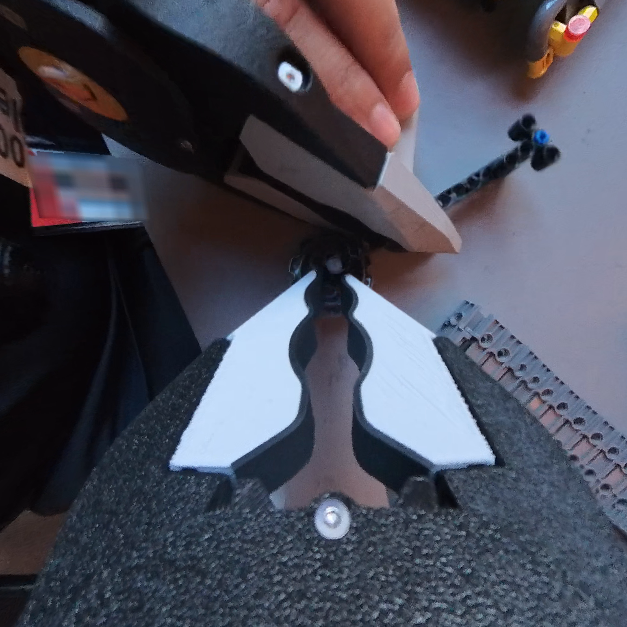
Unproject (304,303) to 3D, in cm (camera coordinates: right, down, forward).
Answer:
(-0.2, -0.4, 11.3)

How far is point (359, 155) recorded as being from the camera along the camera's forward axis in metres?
0.09

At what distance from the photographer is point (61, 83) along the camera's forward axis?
98mm

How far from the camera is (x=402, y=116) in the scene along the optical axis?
12.1 cm

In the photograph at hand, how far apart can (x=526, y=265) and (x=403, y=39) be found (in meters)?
0.12

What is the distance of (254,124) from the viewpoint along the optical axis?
0.292 feet

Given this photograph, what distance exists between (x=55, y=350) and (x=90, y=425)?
0.07 meters

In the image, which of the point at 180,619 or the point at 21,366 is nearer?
the point at 180,619

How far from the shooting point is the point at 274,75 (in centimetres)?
7.3

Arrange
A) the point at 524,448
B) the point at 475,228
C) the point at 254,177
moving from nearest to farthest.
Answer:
the point at 524,448 < the point at 254,177 < the point at 475,228

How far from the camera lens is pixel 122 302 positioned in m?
0.25

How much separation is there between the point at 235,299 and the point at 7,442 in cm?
16.9

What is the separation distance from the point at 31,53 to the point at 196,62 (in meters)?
0.05

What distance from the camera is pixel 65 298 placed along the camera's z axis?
218mm

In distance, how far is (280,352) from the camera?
0.300ft

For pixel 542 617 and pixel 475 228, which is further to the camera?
pixel 475 228

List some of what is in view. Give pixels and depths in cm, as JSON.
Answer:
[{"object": "pale pin", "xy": [333, 265], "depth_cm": 14.5}, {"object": "blue pin", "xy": [542, 137], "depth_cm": 13.1}]

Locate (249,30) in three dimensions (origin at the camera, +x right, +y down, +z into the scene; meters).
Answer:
(-0.013, -0.061, 0.071)
